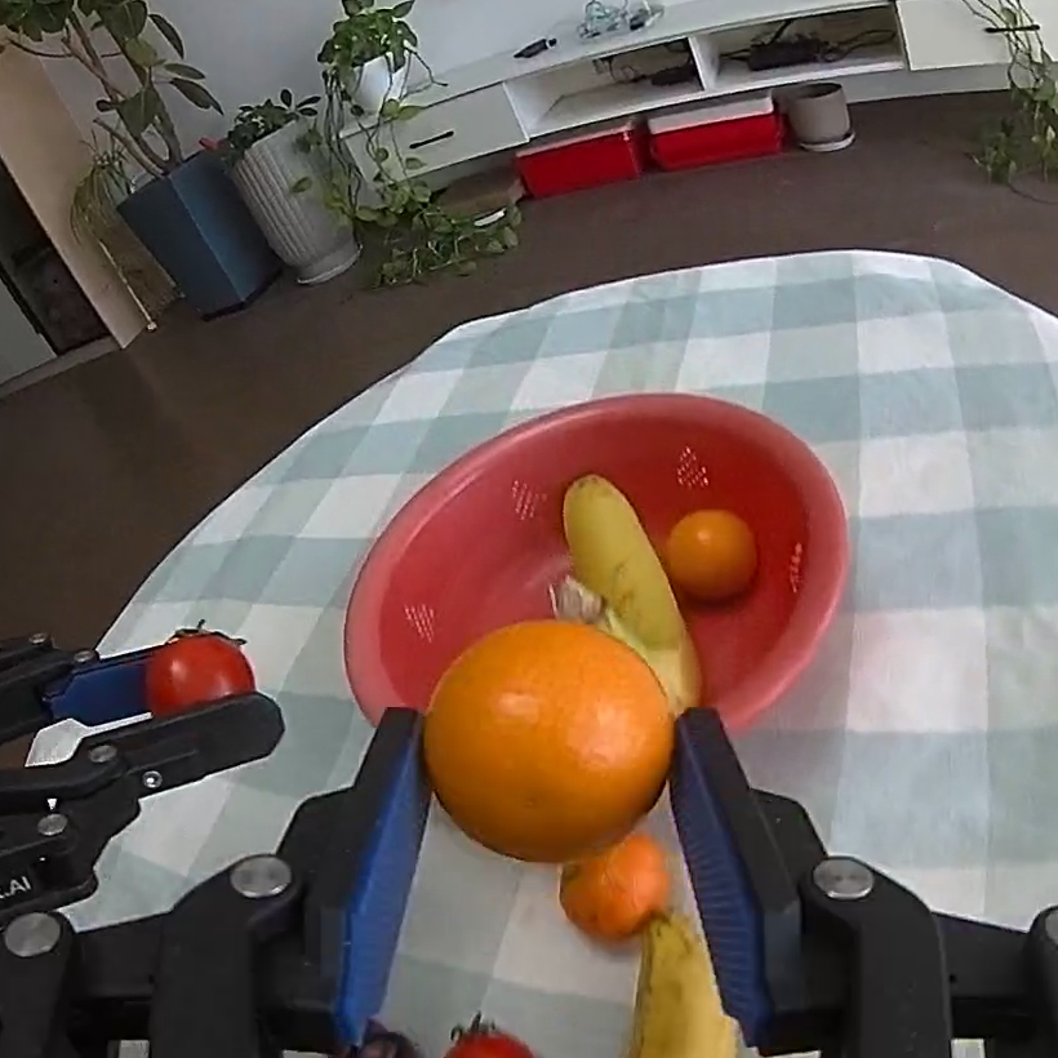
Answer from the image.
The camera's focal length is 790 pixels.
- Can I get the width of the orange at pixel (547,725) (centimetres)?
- approximately 3.6 centimetres
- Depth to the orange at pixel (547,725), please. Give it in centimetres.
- approximately 10.3 centimetres
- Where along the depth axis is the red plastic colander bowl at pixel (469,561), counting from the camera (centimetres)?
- approximately 35.8 centimetres
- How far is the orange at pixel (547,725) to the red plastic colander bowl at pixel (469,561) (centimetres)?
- approximately 25.8 centimetres
